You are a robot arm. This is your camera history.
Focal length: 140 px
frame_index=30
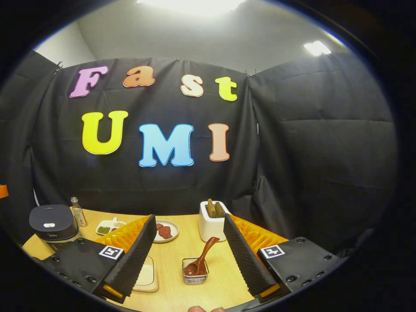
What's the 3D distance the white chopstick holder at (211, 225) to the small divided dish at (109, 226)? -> 54.8 centimeters
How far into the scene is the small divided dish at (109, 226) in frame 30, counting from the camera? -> 50.9 centimeters
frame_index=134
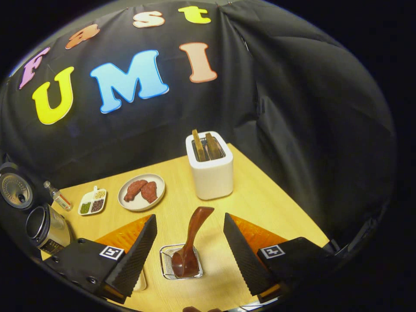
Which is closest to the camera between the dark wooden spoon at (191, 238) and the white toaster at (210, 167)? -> The dark wooden spoon
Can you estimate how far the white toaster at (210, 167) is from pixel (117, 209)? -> 40.2 centimeters
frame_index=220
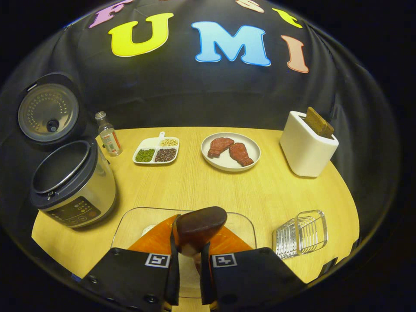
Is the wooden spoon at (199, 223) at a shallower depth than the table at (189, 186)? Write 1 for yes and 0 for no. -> 1
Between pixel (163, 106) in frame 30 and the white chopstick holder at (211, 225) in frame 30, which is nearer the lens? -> The white chopstick holder at (211, 225) in frame 30
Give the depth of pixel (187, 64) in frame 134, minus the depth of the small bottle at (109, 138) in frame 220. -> 18.3 centimeters
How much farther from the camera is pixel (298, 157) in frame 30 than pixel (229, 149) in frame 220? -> 30.3 centimeters
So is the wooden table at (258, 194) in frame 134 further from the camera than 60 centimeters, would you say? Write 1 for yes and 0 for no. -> 0
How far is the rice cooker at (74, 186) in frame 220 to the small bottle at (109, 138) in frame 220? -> 30.3 centimeters
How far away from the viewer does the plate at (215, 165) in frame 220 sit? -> 40.1 centimeters
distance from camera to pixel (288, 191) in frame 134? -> 74.4 centimeters
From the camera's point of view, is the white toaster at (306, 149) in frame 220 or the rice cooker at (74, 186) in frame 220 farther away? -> The white toaster
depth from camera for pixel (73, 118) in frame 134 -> 43.1 centimeters
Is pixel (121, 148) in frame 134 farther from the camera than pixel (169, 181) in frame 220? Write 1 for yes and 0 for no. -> 1
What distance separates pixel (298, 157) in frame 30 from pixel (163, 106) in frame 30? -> 99.5 centimeters
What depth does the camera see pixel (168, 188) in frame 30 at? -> 87.6 centimeters
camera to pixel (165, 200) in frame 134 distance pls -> 45.2 centimeters
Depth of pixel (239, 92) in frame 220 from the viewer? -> 58.7 centimeters
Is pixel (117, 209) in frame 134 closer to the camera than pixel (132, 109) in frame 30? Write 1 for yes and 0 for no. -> 1
